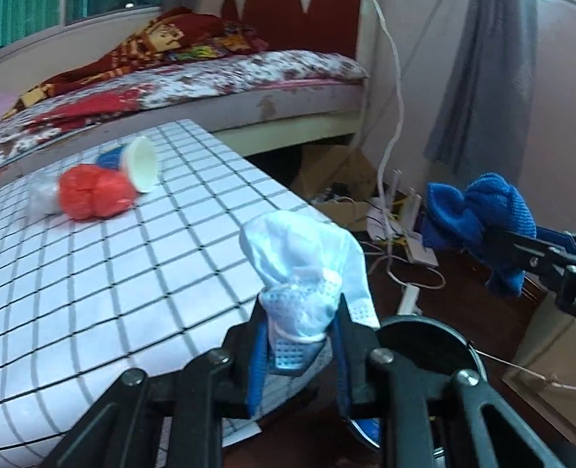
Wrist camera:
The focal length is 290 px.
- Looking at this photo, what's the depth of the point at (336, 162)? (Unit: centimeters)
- roughly 108.6 cm
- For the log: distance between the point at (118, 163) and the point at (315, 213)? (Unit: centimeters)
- roughly 23.9 cm
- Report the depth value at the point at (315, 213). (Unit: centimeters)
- roughly 29.3 cm
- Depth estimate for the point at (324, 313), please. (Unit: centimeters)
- roughly 9.7 cm
